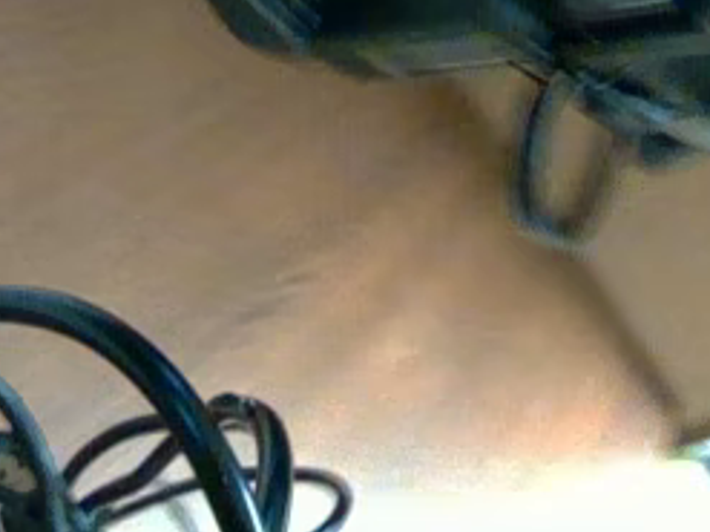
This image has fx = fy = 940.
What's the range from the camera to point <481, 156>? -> roughly 93.0 cm
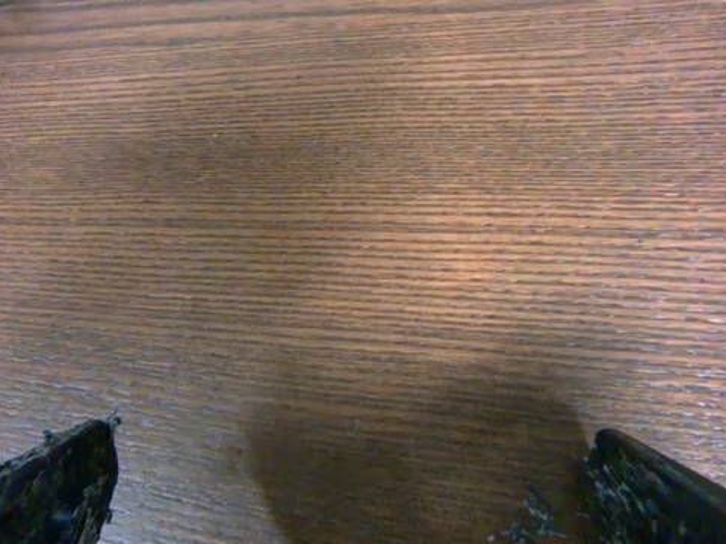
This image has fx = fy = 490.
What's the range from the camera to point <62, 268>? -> roughly 14.0 cm
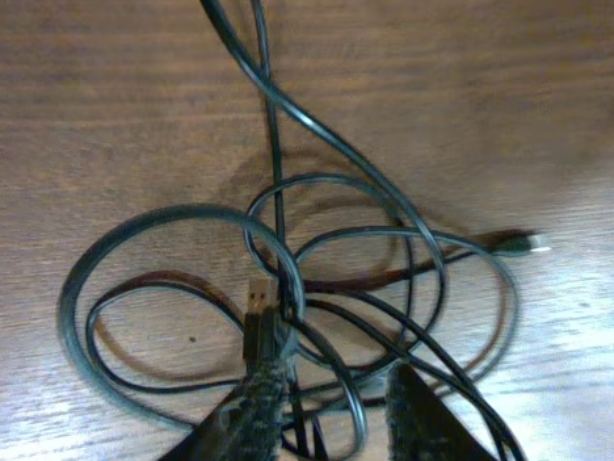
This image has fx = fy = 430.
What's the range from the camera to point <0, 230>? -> roughly 18.5 cm
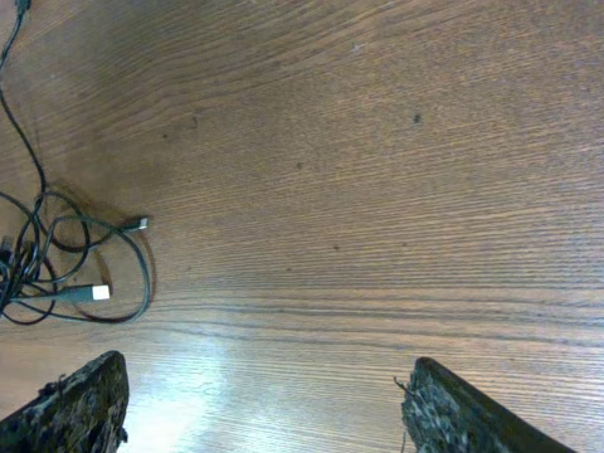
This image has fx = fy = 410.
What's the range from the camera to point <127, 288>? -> roughly 33.8 cm
